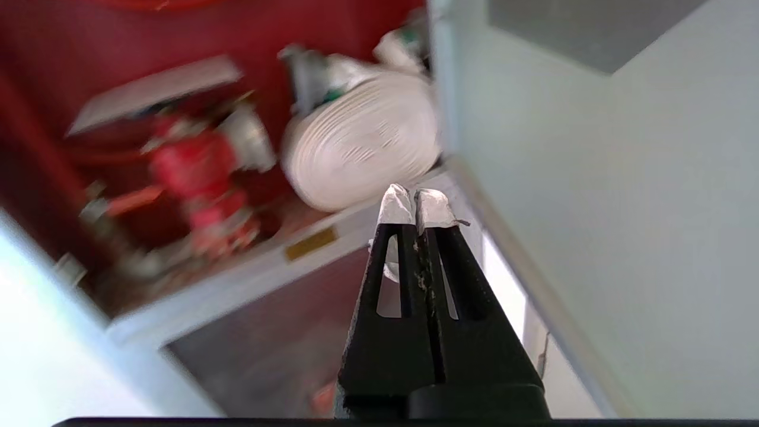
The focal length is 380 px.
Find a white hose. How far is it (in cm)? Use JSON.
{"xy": [362, 144], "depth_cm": 61.1}
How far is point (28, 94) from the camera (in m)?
0.479
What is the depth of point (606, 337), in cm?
35.1
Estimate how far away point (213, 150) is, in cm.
52.0
